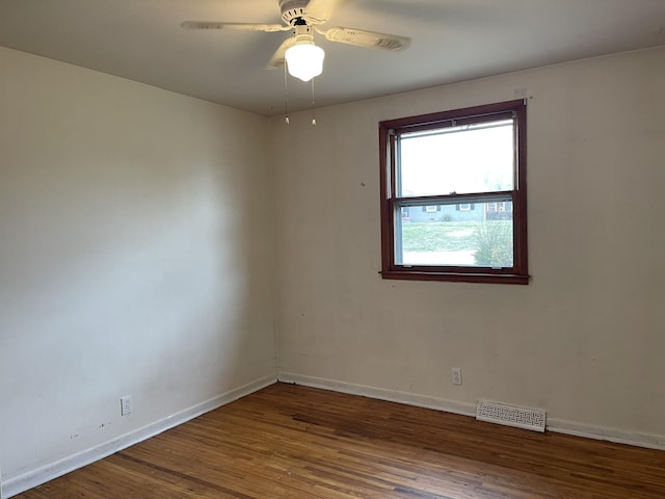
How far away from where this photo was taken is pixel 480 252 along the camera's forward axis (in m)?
3.51

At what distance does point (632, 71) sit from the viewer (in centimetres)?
292

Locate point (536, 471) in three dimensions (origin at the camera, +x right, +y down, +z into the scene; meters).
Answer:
(1.17, 1.27, 2.69)

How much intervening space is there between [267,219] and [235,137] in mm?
803

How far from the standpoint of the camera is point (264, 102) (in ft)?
12.7

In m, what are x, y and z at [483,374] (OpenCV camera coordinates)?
(1.12, 0.93, 3.49)

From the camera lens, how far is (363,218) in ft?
13.0

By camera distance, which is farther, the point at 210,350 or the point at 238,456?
the point at 210,350

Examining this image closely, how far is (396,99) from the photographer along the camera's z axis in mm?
3752

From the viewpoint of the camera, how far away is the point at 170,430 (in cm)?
340

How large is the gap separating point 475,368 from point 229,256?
2185 mm

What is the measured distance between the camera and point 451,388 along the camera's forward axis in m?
3.62

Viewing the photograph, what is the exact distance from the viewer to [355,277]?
13.2 feet

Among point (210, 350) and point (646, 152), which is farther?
point (210, 350)

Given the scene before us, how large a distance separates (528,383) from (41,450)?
3138 millimetres

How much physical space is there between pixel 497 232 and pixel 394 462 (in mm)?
1741

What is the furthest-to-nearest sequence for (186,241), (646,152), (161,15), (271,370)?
1. (271,370)
2. (186,241)
3. (646,152)
4. (161,15)

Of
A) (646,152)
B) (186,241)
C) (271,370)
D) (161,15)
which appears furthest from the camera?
(271,370)

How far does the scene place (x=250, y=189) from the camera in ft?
13.9

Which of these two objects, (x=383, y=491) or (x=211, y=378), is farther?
(x=211, y=378)

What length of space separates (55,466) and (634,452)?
3481 millimetres

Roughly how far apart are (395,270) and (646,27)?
7.34 ft

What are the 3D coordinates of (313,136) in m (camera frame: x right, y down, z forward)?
(-0.17, -1.01, 4.19)
